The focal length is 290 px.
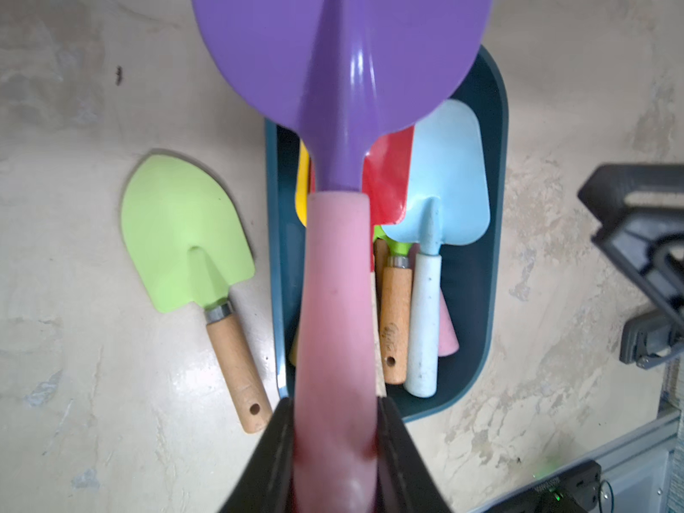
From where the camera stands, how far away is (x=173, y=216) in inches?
7.53

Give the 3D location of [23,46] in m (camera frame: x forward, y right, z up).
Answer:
(0.153, -0.178, 0.110)

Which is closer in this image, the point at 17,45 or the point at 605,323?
the point at 17,45

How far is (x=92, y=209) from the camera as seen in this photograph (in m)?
0.177

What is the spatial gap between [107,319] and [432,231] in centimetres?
22.9

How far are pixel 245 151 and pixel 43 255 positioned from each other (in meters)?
0.137

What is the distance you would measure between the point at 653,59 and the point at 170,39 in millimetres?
502

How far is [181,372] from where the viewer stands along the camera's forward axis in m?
0.215

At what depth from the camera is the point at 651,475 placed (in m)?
0.490

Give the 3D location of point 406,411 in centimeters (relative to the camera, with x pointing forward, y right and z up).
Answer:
(21.5, 4.7, -10.7)

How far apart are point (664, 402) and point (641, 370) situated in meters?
0.112

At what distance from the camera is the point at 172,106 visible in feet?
0.596

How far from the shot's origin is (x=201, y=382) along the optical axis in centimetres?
22.1

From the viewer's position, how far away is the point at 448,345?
234 millimetres

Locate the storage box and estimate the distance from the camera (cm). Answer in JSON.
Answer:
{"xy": [489, 287], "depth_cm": 22.0}

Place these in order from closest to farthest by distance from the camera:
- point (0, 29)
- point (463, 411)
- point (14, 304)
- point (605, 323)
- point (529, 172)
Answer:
point (0, 29) < point (14, 304) < point (529, 172) < point (463, 411) < point (605, 323)

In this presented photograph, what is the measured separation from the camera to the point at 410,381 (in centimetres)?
22.0
